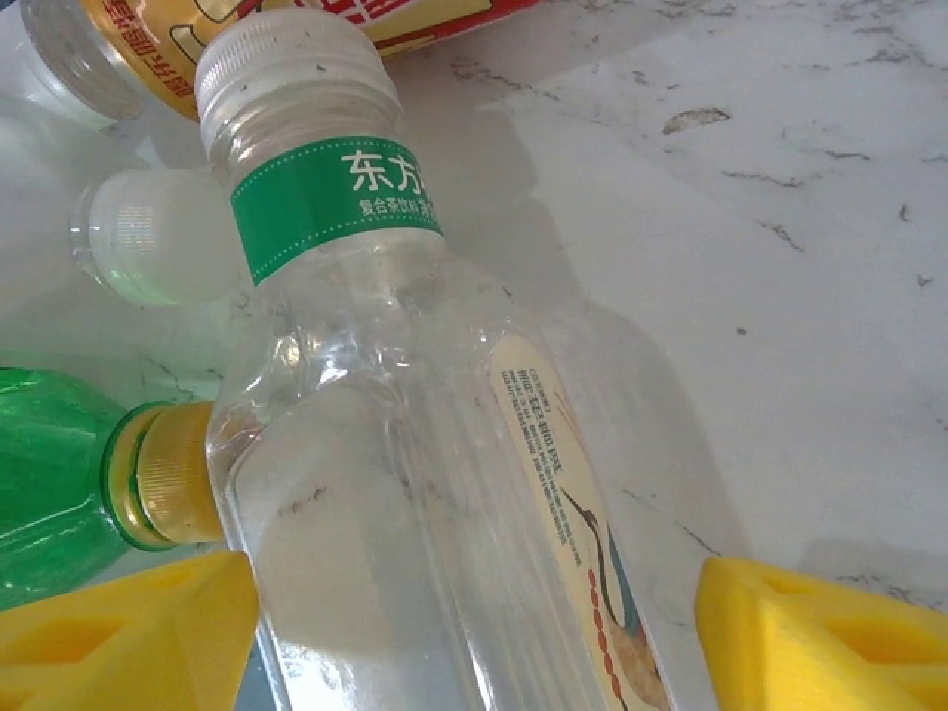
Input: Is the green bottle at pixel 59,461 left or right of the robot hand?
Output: left
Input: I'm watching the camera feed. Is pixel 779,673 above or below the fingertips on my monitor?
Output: below
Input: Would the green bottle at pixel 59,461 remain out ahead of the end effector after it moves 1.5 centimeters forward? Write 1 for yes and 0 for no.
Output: 1
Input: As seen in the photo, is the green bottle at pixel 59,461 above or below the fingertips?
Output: above
